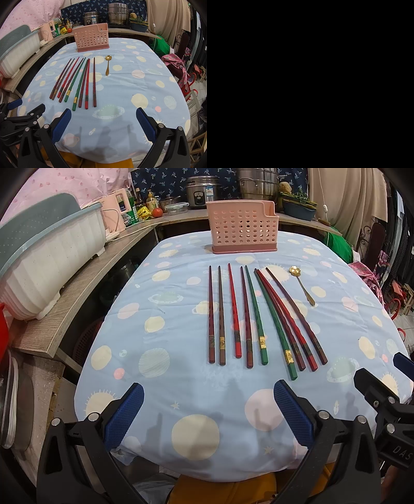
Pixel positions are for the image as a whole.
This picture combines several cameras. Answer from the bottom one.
**I need to know: is the pink utensil basket seen at <243, 230> over 20 centimeters from the camera?**
Yes

**How far from the camera would you say the blue tablecloth seen at <160, 374> is in centimeters? Digits only.**
19.5

**Which is at a greater distance from the camera, the spot at <301, 384> or the gold spoon seen at <301, 285>?**
gold spoon seen at <301, 285>

**What depth does the camera see the spot at <161, 339> at in centimeters? Digits only.**
23.1

**What's the distance between the blue tablecloth seen at <160, 374> and the gold spoon seen at <301, 285> in centimeters? Digits only.**
30.6

